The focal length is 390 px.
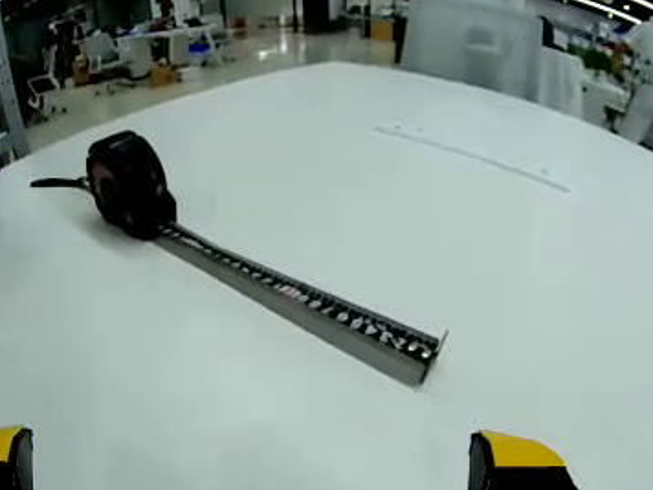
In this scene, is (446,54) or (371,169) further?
(446,54)

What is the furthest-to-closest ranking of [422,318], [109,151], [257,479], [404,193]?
[404,193] → [109,151] → [422,318] → [257,479]

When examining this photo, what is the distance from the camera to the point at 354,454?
16.9 cm

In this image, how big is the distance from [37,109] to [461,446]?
15.476 feet

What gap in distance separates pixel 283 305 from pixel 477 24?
3.776 feet

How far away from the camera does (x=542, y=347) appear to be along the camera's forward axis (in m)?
0.227

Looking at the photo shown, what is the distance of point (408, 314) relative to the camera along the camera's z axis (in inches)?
9.77

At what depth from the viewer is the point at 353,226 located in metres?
0.327

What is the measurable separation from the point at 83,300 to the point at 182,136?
1.072 feet

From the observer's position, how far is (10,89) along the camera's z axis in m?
0.742

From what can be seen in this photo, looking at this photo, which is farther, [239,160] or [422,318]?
[239,160]

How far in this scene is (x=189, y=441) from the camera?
166 millimetres

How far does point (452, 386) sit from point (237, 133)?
42.7 cm

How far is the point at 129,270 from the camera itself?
10.49 inches

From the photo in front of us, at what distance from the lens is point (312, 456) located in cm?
16.7

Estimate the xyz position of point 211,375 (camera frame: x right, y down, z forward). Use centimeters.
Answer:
(-6.2, 7.3, 20.0)

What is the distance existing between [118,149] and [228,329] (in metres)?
0.179

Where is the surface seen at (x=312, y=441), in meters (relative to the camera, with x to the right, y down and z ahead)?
(-0.003, 0.096, 0.173)

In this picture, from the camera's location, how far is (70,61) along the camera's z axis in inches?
156.93

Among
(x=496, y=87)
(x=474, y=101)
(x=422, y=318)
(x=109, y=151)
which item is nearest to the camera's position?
(x=422, y=318)

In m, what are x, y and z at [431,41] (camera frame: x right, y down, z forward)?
(0.363, -0.638, 1.092)

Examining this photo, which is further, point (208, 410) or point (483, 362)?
point (483, 362)

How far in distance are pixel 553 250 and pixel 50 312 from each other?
1.367 feet
